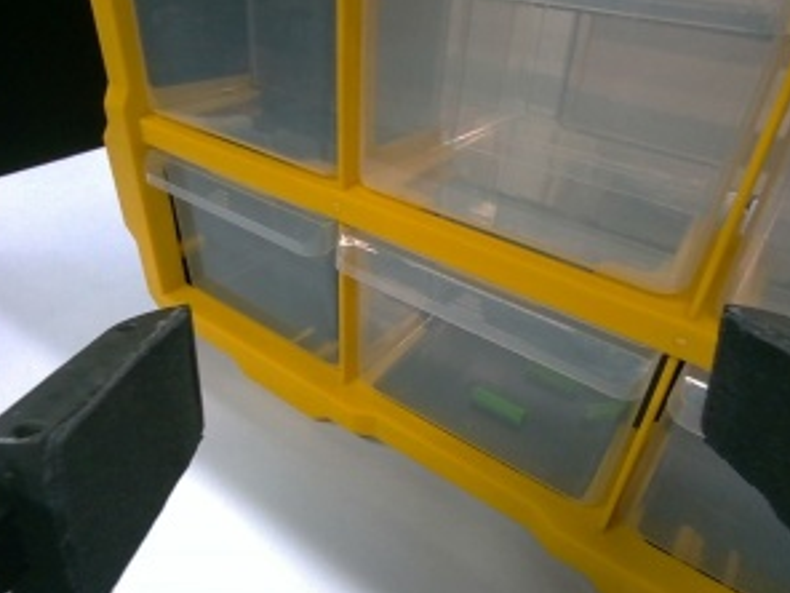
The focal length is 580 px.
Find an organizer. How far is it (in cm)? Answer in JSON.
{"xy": [567, 89], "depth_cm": 15.0}
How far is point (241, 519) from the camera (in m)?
0.231
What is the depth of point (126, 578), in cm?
20.7
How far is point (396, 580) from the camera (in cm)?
21.3
